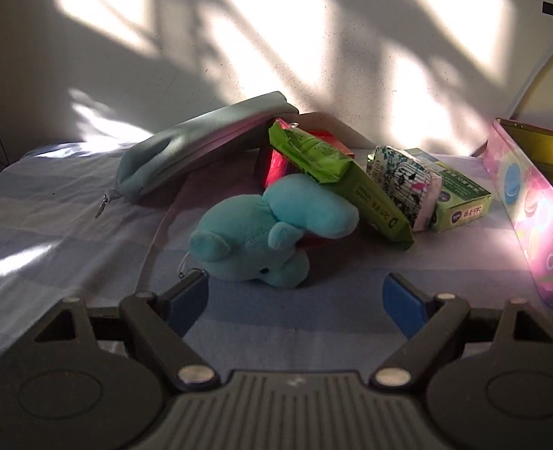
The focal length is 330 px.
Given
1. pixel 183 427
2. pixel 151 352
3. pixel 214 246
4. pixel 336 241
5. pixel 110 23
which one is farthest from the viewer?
pixel 110 23

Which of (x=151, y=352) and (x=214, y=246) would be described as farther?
(x=214, y=246)

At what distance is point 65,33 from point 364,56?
1.473 ft

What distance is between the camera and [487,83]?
1.204ft

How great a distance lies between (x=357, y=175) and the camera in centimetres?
20.4

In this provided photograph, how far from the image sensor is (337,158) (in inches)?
7.97

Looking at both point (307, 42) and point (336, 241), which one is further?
point (307, 42)

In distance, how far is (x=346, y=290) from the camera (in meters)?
0.233

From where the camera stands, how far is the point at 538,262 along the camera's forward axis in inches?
8.57

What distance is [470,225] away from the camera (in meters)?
0.288

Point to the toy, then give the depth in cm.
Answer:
(258, 235), 20.3 cm

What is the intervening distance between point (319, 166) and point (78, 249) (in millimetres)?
227

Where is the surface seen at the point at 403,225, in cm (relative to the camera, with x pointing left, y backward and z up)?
(-10.1, -25.5, -0.2)

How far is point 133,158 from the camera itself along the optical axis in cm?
27.2

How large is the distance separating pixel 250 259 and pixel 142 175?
0.451 ft

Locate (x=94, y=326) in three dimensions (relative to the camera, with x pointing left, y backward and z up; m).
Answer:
(0.055, -0.087, -0.031)

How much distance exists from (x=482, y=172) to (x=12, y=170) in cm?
70.5

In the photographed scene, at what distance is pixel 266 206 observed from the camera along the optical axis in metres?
0.223
